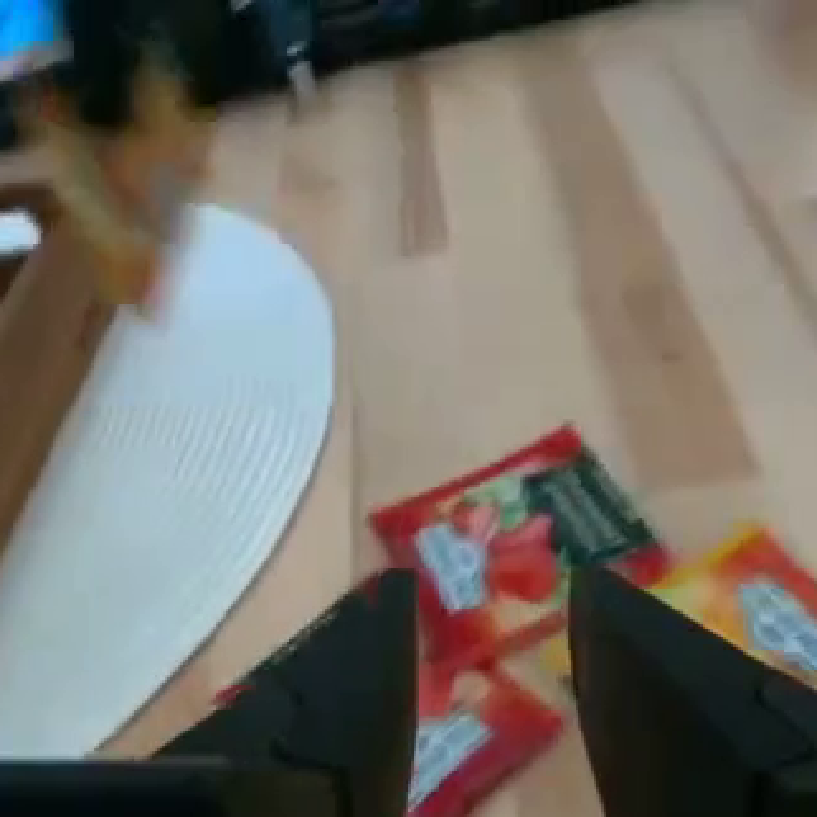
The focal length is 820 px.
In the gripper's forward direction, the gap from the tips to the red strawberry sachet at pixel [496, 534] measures 0.153 m.
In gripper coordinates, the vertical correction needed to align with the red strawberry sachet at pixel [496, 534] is 0.060 m down.
